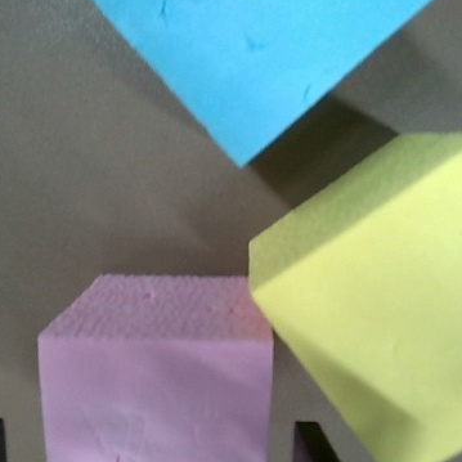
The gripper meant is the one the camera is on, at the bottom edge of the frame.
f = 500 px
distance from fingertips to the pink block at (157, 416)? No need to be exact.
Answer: 4 cm.
